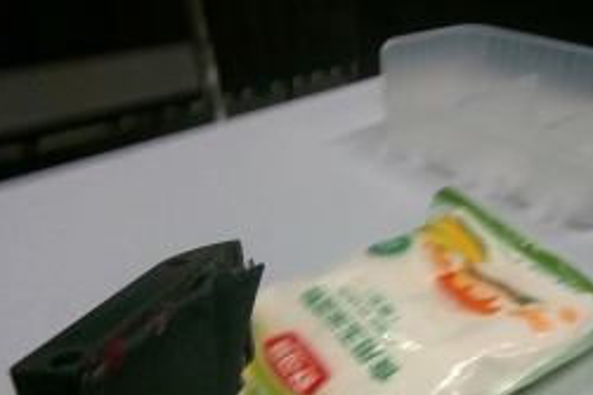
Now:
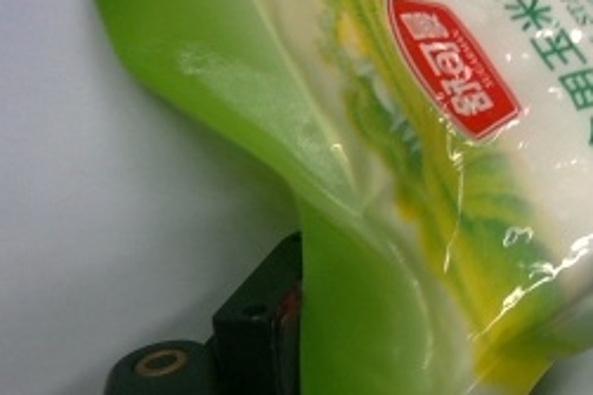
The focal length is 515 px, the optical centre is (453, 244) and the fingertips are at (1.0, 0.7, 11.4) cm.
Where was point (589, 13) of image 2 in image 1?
[368, 307]
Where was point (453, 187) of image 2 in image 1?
out of view
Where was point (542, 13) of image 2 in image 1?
[341, 318]
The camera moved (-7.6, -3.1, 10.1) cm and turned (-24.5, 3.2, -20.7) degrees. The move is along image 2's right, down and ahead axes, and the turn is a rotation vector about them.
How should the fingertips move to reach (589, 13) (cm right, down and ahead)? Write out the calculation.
Same point in image 1: (368, 307)
Lens distortion: small
Corrected for the turn = (368, 307) rotated by (24.5, -3.2, 20.7) degrees = (357, 43)
Parallax in x = 357 - 589 = -232 px
Pixels from centre = 357 - 453 = -96 px
Depth = (focal length × move right - pixels from centre × move ahead) / parallax = (515 × (-7.6) - (-96) × 10.1) / (-232) = (-3914 - (-969.6)) / (-232) = -2944.4 / (-232) = 12.7 cm
Right of the camera = (x - centre x) × depth / focal length = (589 - 453) × 12.7 / 515 = 3.4 cm
Down from the camera = (y - centre y) × depth / focal length = (13 - 244) × 12.7 / 515 = -5.7 cm
Offset = (right, down, depth) - fingertips = (3.4, -5.7, 12.7) - (1.0, 0.7, 11.4) = (2.4, -6.4, 1.3) cm
Would closing now pinch that exact spot? no
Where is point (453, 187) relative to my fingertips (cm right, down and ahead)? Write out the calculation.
Same point in image 1: out of view, so can't triangulate
Depth ≈ 8.6 cm
Right of the camera = (x - centre x) × depth / focal length = (453 - 453) × 8.6 / 515 = 0.0 cm
Down from the camera = (y - centre y) × depth / focal length = (187 - 244) × 8.6 / 515 = -1.0 cm
Offset = (right, down, depth) - fingertips = (0.0, -1.0, 8.6) - (1.0, 0.7, 11.4) = (-1.0, -1.7, -2.8) cm
Would closing now pinch that exact spot? no
